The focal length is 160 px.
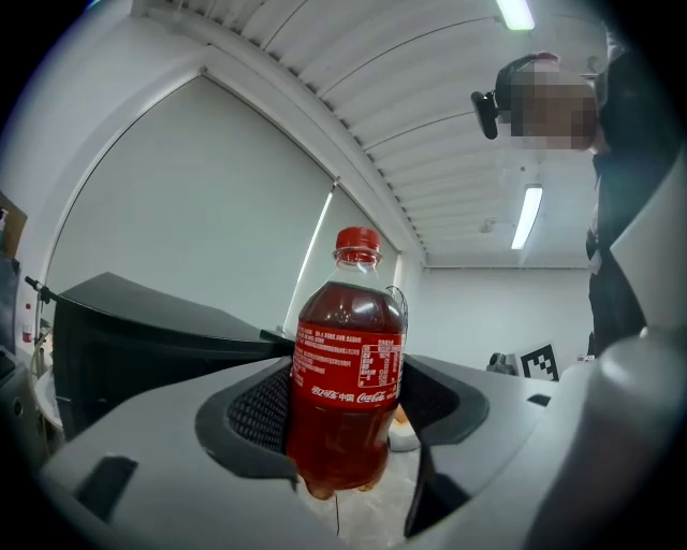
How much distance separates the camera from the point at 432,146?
1285 millimetres

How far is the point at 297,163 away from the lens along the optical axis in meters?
1.306

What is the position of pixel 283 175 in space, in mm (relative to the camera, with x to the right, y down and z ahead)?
(-510, -855, 1216)

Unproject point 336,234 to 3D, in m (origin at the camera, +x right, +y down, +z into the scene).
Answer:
(-0.074, -0.432, 1.698)

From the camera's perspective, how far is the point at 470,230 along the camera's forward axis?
2.198 meters

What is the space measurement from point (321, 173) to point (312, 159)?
0.554 ft

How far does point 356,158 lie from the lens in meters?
1.504

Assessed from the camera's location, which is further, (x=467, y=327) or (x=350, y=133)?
(x=467, y=327)

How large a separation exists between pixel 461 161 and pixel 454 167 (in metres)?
0.099

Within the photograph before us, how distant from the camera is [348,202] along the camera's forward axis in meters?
1.840

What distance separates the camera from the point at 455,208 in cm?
194.4

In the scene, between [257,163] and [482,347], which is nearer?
[257,163]

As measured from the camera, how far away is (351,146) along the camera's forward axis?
1436mm

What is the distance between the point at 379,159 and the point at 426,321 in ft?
10.038

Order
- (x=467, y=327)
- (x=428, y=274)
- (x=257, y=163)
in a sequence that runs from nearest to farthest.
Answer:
(x=257, y=163) → (x=467, y=327) → (x=428, y=274)

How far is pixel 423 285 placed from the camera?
3407 mm

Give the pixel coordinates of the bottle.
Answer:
[347,381]

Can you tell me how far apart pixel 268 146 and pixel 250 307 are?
132.4 cm
